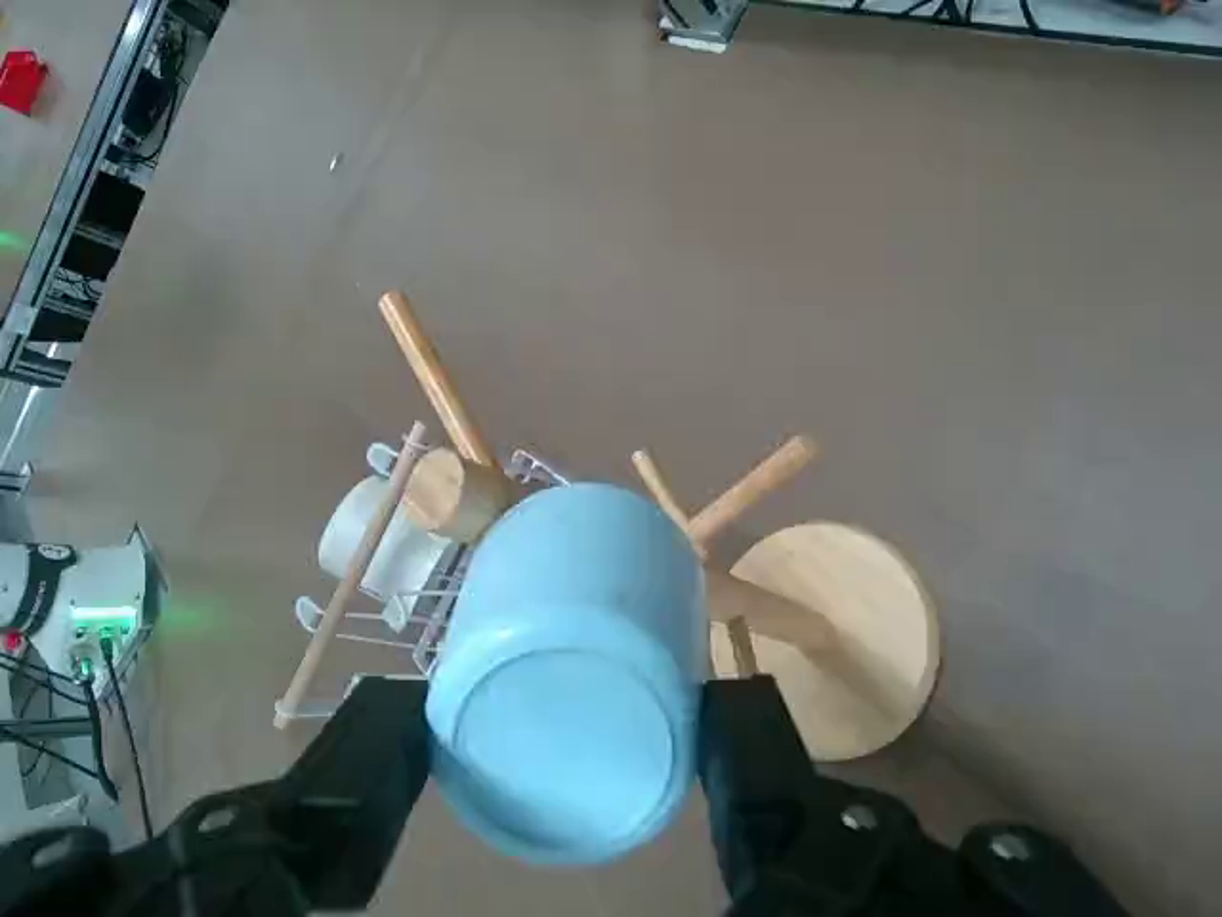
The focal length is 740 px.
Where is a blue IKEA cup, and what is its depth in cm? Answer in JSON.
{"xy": [573, 650], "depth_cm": 11.9}
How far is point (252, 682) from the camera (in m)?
0.881
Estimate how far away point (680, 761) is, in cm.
12.4
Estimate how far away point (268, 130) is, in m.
1.185
